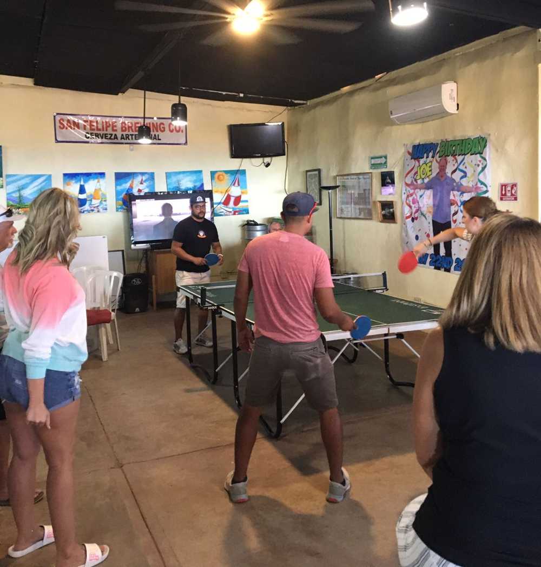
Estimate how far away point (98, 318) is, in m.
4.605
